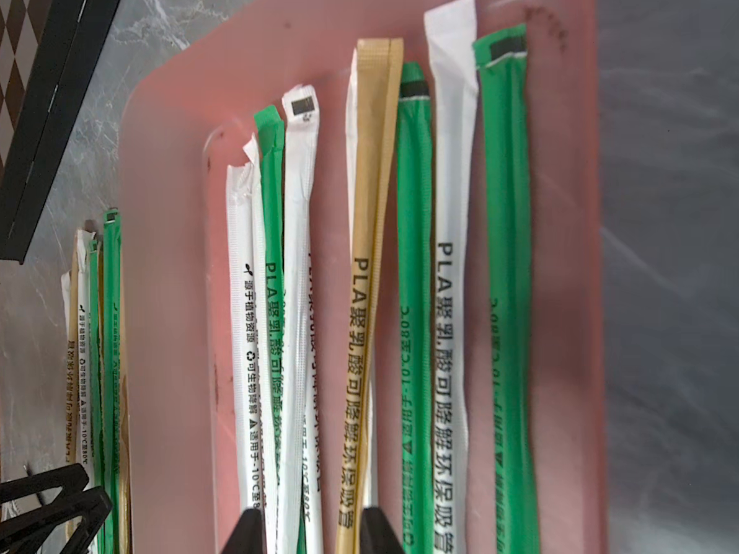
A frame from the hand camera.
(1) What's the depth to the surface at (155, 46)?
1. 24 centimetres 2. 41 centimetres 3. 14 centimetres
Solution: 1. 24 centimetres
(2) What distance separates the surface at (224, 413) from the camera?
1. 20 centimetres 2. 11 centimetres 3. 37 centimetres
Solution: 1. 20 centimetres
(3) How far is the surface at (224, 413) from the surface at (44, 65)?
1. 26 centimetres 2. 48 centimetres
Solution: 1. 26 centimetres
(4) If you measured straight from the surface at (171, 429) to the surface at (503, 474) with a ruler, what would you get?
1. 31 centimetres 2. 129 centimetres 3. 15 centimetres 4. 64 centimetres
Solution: 3. 15 centimetres
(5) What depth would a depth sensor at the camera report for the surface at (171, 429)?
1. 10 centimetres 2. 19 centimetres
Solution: 2. 19 centimetres
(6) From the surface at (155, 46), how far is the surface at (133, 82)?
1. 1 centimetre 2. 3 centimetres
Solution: 2. 3 centimetres
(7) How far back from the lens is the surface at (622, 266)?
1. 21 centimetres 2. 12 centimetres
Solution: 2. 12 centimetres
